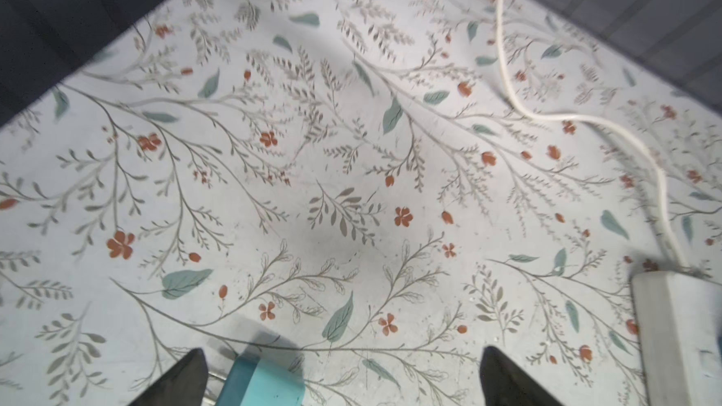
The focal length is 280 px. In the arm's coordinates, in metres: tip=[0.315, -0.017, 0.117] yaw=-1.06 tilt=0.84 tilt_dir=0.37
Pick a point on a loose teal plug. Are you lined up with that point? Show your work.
Loose teal plug: pixel (255, 403)
Going straight down, the gripper lands at: (316, 342)
Gap right in the picture: about -0.036 m
Gap up in the picture: about -0.027 m
Picture right, in the arm's axes = (cos(yaw), sin(yaw)) = (cos(-1.06), sin(-1.06)) = (0.489, -0.872)
Picture up, in the arm's axes = (-sin(yaw), cos(yaw)) = (0.872, 0.489)
Move = gap right * picture right + gap up * picture up = -0.036 * (0.489, -0.872) + (-0.027) * (0.872, 0.489) = (-0.041, 0.018) m
Goal = tip + move = (0.315, -0.017) + (-0.041, 0.018) = (0.274, 0.001) m
Distance to move = sqrt((-0.041)^2 + 0.018^2) = 0.045 m
Lined up (within 0.02 m)? 0.045 >= 0.02, so no
